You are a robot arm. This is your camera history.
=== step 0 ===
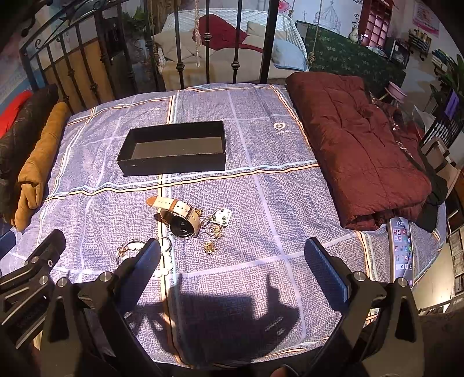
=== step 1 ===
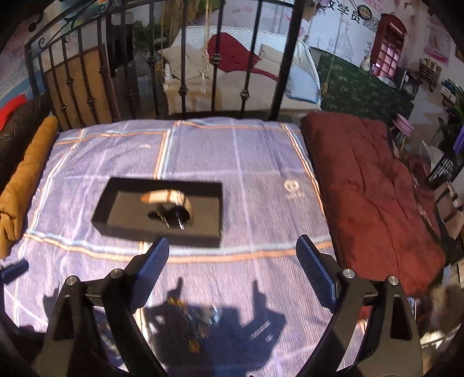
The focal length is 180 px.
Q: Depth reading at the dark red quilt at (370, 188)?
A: around 25.3 cm
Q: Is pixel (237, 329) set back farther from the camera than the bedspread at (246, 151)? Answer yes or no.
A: no
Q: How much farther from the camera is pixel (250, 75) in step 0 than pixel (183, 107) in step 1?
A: 41.7 cm
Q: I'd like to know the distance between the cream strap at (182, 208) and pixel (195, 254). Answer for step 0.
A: around 6.8 cm
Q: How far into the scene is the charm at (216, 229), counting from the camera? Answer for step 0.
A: around 24.1 cm
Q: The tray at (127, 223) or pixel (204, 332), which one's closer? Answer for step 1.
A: pixel (204, 332)
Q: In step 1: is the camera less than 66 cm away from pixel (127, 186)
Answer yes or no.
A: yes
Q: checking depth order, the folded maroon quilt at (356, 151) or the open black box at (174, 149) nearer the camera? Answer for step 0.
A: the folded maroon quilt
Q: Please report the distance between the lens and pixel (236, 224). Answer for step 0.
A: around 24.9 cm
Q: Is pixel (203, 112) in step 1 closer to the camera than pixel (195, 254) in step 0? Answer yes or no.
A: no
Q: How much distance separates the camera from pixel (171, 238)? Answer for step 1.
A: around 21.9 cm
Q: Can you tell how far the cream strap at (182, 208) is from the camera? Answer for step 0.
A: around 20.7 cm
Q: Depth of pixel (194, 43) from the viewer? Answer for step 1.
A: around 108.2 cm
